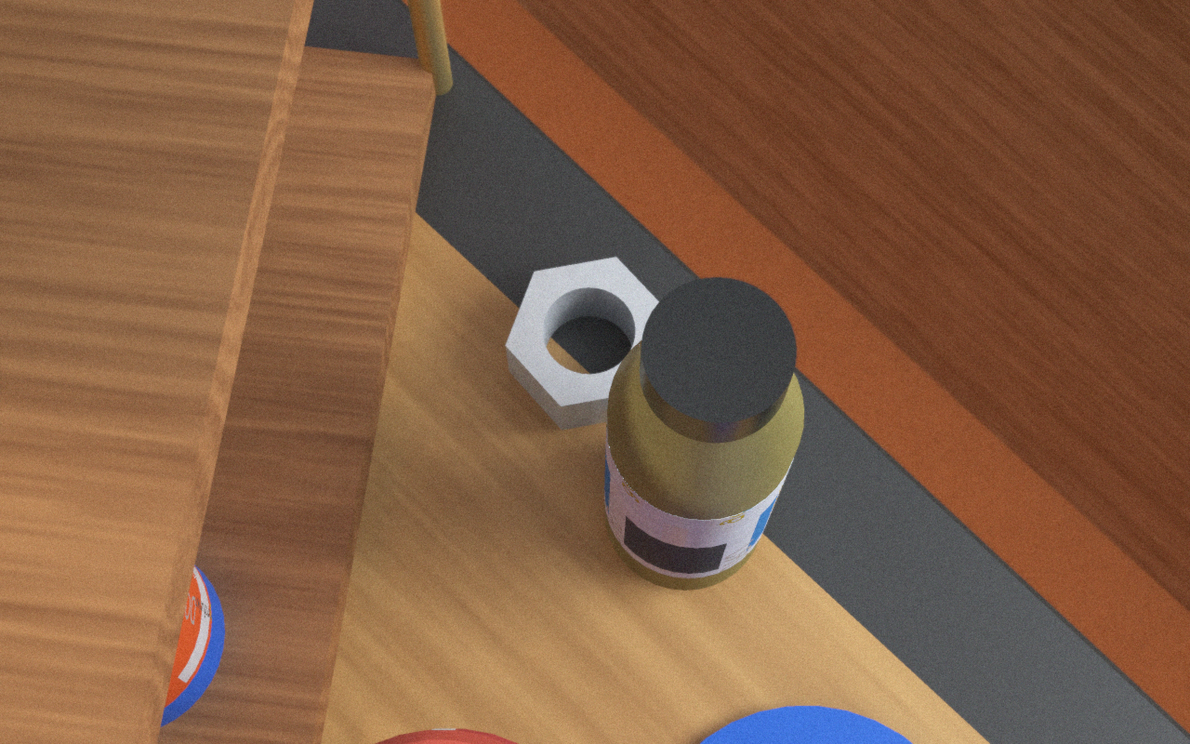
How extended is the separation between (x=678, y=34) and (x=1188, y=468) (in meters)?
0.482

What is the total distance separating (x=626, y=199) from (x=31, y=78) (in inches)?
42.09

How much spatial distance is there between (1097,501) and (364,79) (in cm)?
90.1

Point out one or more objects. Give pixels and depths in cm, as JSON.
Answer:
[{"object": "nut", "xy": [559, 307], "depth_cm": 42.7}]

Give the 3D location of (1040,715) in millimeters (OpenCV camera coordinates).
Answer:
(113, 87, 405)

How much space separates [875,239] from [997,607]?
80.1 centimetres

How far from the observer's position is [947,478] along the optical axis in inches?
49.64

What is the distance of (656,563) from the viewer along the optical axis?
0.393 meters

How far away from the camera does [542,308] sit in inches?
16.54

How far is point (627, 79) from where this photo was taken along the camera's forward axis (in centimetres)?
134.0

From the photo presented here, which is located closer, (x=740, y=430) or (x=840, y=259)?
(x=740, y=430)

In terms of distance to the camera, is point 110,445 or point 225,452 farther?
point 225,452

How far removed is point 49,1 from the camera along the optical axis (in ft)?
0.953

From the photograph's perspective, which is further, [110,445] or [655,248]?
[655,248]

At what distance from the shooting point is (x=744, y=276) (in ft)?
4.327

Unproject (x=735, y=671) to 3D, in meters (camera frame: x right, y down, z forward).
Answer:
(0.036, 0.077, 0.408)

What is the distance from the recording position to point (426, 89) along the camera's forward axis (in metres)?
0.451

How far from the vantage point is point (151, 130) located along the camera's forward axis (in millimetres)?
281
